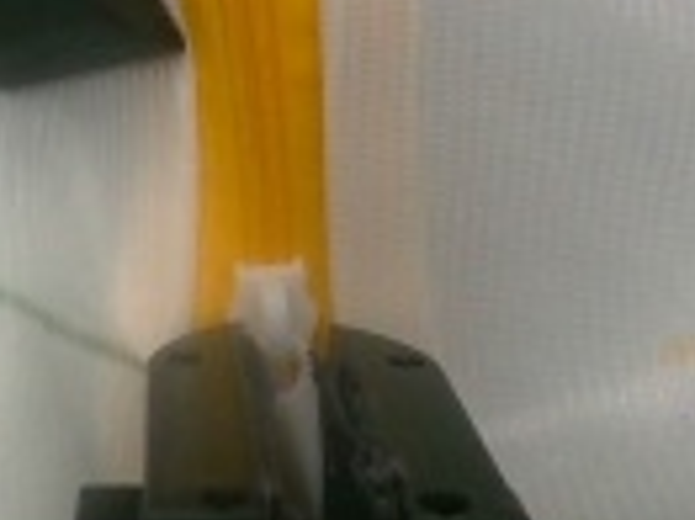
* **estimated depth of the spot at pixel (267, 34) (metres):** 0.095
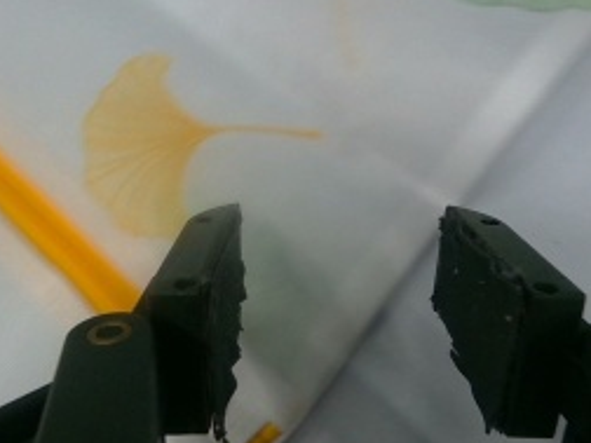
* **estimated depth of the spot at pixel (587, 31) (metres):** 0.153
